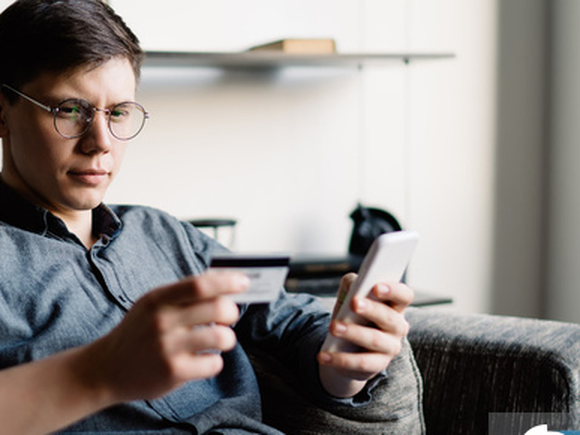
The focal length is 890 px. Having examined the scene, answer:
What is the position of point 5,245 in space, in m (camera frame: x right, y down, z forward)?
(-0.40, 0.04, 1.23)

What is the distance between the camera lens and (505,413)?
1502mm

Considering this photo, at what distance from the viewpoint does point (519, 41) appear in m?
2.99

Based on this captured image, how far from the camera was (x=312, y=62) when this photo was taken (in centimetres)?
247

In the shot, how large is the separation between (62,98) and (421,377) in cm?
79

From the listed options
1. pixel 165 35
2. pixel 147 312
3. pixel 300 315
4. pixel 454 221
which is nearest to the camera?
pixel 147 312

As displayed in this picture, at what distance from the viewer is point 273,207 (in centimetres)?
259

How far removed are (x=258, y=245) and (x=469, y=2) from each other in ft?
3.45

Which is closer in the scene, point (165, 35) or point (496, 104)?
point (165, 35)

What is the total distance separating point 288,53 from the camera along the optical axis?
2.28 metres

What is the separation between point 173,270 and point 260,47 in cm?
101

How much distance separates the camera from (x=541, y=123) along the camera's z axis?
306 cm

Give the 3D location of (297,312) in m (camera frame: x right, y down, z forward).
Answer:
(0.01, 0.16, 1.53)

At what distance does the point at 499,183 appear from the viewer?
300 centimetres

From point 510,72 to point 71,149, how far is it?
2040 millimetres

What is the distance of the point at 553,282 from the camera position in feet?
10.1

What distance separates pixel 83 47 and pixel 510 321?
0.92m

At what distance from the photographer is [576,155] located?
9.69 feet

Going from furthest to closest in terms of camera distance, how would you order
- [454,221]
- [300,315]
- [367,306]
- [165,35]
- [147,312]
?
[454,221], [165,35], [300,315], [367,306], [147,312]

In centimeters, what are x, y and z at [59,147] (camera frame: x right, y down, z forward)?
(-33, -10, 126)

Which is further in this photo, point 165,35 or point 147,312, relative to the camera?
point 165,35

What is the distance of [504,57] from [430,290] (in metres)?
0.80
